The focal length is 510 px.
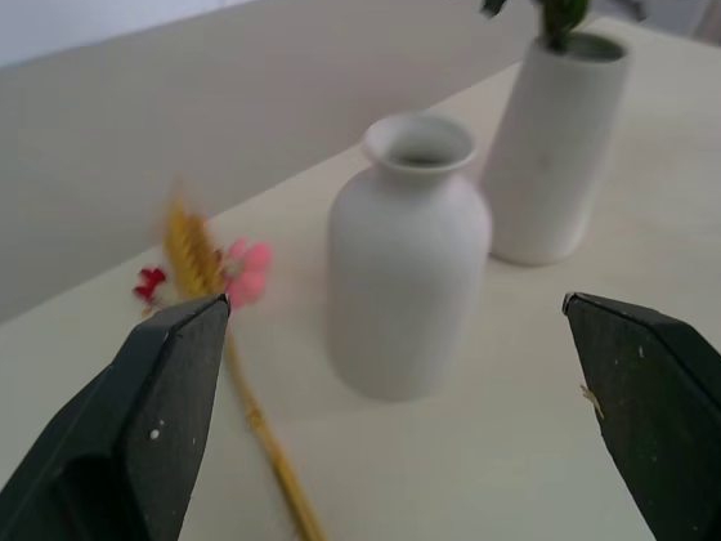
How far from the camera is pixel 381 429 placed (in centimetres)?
25.9

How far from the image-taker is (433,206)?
0.203 metres

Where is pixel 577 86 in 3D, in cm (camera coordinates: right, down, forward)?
(11.6, -9.8, 27.1)

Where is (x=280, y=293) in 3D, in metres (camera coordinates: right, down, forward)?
(-0.052, 0.015, 0.323)

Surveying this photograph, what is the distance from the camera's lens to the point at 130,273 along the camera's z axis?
1.081 feet

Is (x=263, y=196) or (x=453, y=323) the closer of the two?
(x=453, y=323)

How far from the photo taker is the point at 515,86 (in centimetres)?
29.8

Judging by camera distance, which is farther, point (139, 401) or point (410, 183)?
point (410, 183)

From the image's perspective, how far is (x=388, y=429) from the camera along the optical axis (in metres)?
0.259

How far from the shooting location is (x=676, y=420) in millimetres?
71

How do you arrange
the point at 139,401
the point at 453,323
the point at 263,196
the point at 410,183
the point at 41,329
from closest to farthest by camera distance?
the point at 139,401, the point at 410,183, the point at 453,323, the point at 41,329, the point at 263,196

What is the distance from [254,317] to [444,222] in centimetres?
15.0

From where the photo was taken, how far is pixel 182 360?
0.075 metres

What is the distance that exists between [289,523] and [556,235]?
239 millimetres

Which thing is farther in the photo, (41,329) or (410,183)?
(41,329)

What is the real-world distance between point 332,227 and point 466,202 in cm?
5.9

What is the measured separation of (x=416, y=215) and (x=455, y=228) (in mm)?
19

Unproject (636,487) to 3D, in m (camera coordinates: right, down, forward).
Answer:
(0.044, 0.035, 0.080)

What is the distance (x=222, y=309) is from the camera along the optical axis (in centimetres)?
9.8

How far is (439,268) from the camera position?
0.214 m

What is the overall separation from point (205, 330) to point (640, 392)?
72mm

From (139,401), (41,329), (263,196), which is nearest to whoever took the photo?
(139,401)

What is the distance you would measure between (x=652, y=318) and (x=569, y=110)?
23.1 cm
